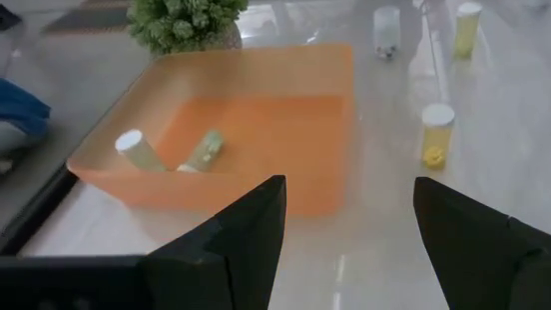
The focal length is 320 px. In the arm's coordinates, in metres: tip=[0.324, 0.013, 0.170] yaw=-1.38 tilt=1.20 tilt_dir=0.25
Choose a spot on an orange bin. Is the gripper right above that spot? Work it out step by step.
Orange bin: pixel (265, 94)
Going straight down, the gripper lands: below the image
Offset right in the image: about -0.106 m
Offset up in the image: about 0.275 m
Image right, in the arm's axes = (cos(yaw), sin(yaw)) = (cos(-1.38), sin(-1.38)) = (0.190, -0.982)
Image up, in the arm's axes = (-sin(yaw), cos(yaw)) = (0.982, 0.190)
Move = offset right * image right + offset up * image up = -0.106 * (0.190, -0.982) + 0.275 * (0.982, 0.190) = (0.250, 0.156) m
Goal = tip + move = (0.324, 0.013) + (0.250, 0.156) = (0.574, 0.169) m
Distance to move = sqrt(0.250^2 + 0.156^2) = 0.295 m
Lined up (within 0.02 m)? 0.295 >= 0.02, so no
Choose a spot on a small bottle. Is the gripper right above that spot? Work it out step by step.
Small bottle: pixel (437, 114)
Going straight down, the gripper lands: below the image
Offset right in the image: about 0.074 m
Offset up in the image: about 0.148 m
Image right, in the arm's axes = (cos(yaw), sin(yaw)) = (cos(-1.38), sin(-1.38)) = (0.190, -0.982)
Image up, in the arm's axes = (-sin(yaw), cos(yaw)) = (0.982, 0.190)
Move = offset right * image right + offset up * image up = 0.074 * (0.190, -0.982) + 0.148 * (0.982, 0.190) = (0.159, -0.045) m
Goal = tip + move = (0.324, 0.013) + (0.159, -0.045) = (0.483, -0.032) m
Distance to move = sqrt(0.159^2 + (-0.045)^2) = 0.165 m
Lined up (within 0.02 m)? 0.165 >= 0.02, so no
